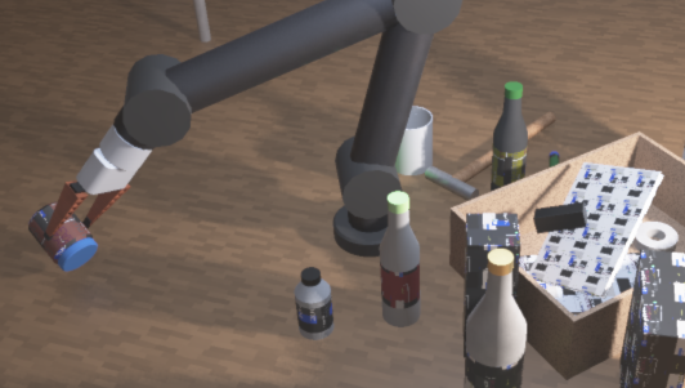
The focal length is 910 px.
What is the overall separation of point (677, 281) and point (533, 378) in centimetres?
27.4

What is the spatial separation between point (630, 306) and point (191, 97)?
2.288 feet

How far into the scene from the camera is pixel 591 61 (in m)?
2.037

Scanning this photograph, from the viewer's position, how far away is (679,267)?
45.93 inches

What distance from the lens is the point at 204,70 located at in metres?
1.335

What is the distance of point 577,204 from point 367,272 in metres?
0.360

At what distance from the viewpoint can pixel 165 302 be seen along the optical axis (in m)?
1.491

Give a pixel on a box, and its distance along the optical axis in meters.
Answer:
(654, 349), 1.092 meters

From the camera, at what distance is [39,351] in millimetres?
1420

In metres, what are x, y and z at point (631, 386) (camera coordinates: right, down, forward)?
(0.368, 0.244, 1.148)

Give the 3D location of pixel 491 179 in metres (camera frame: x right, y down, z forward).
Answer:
(0.269, -0.026, 1.643)

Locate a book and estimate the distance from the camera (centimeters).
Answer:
(604, 231), 139.9 centimeters

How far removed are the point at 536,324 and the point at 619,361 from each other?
0.439 feet

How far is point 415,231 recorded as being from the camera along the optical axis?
5.241ft

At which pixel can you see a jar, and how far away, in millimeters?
(65,241), 1480 millimeters

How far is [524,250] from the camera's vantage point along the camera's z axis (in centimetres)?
153.5

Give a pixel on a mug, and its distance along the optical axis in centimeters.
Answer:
(416, 143), 168.8 centimeters

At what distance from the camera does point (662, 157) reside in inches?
61.02
